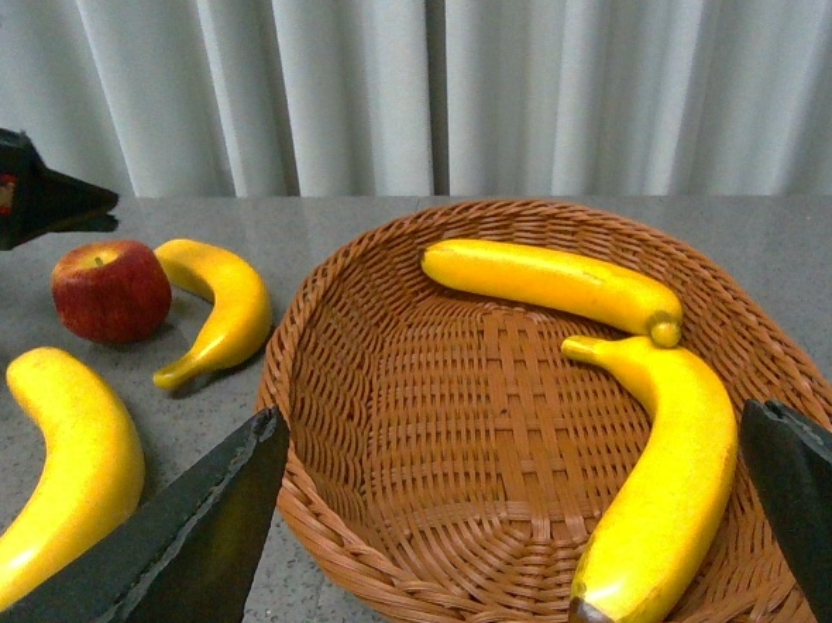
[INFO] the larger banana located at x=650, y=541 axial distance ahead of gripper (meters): 0.050
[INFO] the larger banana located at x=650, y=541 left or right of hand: right
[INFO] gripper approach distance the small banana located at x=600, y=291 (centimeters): 23.1
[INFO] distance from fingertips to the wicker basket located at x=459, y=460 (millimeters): 193
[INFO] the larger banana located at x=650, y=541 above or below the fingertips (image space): below
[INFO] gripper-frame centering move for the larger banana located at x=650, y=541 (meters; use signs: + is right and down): (+0.062, +0.104)
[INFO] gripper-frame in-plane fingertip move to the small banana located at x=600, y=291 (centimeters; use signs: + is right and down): (+8.4, +10.7)
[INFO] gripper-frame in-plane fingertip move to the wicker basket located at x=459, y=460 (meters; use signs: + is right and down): (-0.005, +0.146)
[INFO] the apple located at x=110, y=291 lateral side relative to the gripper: left
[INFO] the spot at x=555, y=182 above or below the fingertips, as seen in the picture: above
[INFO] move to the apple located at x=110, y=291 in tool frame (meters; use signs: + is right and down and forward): (-0.229, +0.110, +0.234)
